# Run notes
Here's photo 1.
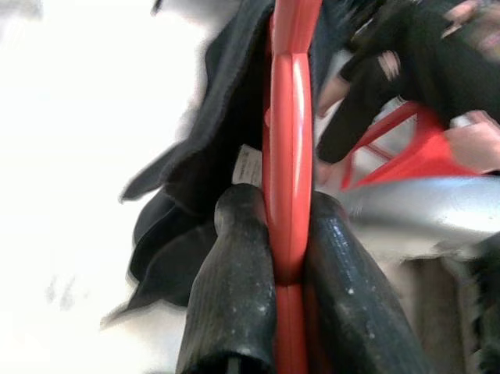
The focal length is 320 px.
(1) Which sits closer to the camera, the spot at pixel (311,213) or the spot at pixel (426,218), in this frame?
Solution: the spot at pixel (311,213)
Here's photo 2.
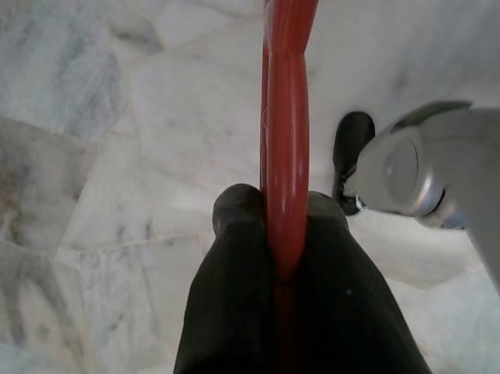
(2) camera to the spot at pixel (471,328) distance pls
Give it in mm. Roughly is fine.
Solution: around 635 millimeters
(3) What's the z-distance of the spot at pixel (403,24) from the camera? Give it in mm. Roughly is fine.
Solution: around 537 millimeters
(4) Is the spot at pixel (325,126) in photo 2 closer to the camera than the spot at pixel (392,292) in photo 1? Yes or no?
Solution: no
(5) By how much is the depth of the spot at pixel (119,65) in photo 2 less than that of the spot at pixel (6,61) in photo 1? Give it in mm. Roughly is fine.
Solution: 272 millimeters
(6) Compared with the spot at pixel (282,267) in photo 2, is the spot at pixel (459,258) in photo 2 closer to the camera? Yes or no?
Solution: no
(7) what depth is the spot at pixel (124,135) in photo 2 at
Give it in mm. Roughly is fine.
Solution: around 677 millimeters
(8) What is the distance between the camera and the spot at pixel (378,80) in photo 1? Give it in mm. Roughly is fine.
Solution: around 1014 millimeters
